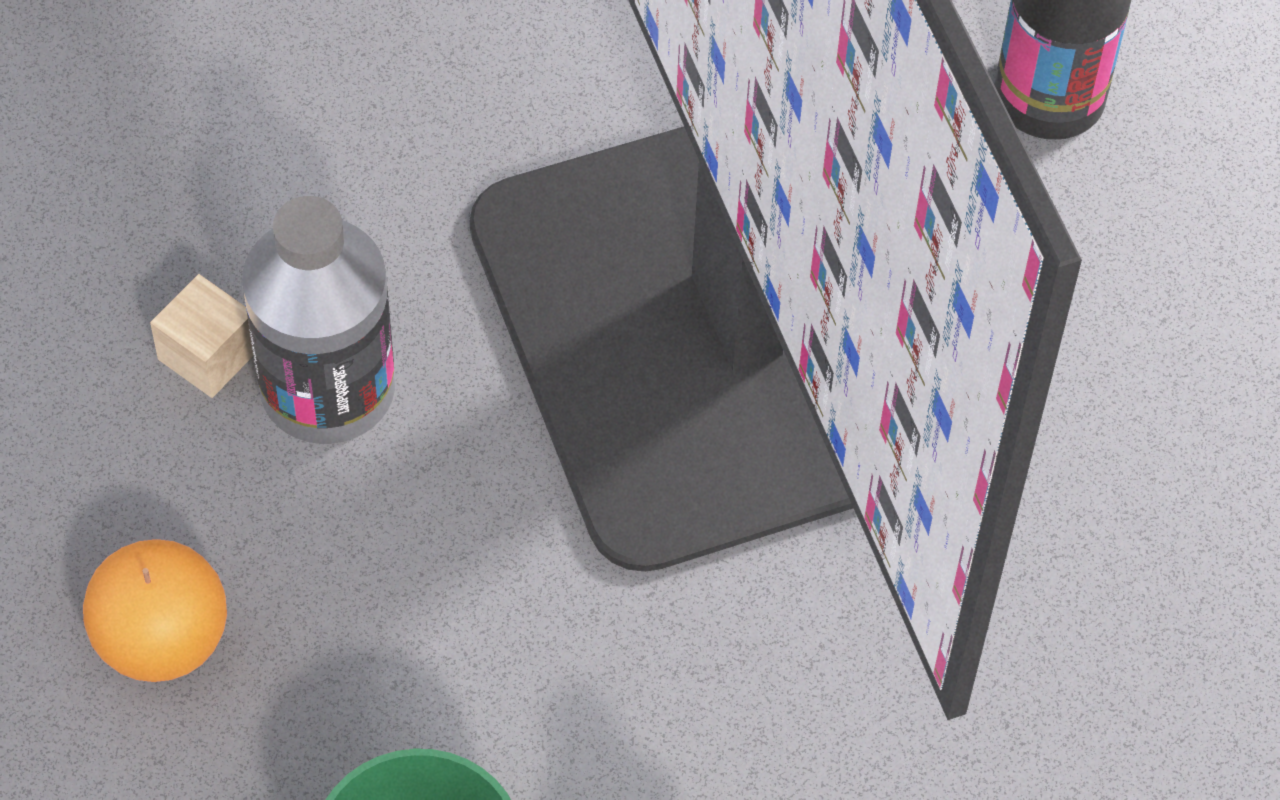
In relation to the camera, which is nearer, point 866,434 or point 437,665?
point 866,434

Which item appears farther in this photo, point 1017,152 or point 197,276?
point 197,276

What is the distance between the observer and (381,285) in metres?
1.473

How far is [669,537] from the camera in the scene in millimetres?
1513

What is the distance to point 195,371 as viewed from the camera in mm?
1544

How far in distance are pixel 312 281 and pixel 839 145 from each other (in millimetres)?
313

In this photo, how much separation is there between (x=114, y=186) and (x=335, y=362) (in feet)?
0.644

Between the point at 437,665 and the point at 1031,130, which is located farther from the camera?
the point at 1031,130

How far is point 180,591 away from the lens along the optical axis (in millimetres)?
1445

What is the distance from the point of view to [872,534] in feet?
4.430

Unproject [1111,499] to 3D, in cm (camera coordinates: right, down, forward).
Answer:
(21.7, 4.6, 153.9)

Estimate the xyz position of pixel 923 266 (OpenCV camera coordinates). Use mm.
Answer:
(99, -47, 1167)

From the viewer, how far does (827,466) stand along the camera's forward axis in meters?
1.533

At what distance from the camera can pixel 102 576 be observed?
1452 millimetres

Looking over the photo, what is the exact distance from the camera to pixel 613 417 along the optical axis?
5.063ft

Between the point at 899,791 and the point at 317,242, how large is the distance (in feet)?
1.146

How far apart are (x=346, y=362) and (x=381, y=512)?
0.266ft

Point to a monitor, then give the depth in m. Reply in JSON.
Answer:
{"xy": [851, 277], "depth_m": 1.264}

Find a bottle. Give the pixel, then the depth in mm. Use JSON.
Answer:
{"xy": [319, 324], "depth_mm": 1458}
